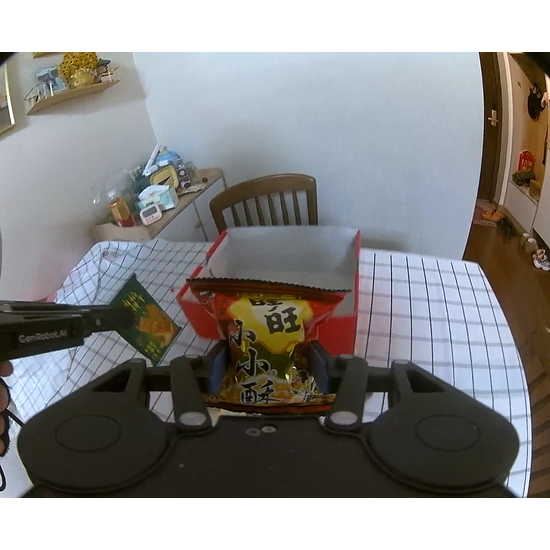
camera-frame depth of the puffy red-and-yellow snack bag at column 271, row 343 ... 0.126 m
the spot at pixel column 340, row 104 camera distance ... 0.834 m
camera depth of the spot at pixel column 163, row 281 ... 0.622 m
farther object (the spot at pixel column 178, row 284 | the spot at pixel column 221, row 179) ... The spot at pixel column 221, row 179
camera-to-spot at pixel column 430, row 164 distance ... 0.875 m
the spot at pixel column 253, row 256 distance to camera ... 0.558 m
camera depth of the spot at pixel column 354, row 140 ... 0.927 m
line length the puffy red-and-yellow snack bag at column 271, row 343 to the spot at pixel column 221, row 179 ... 1.252 m
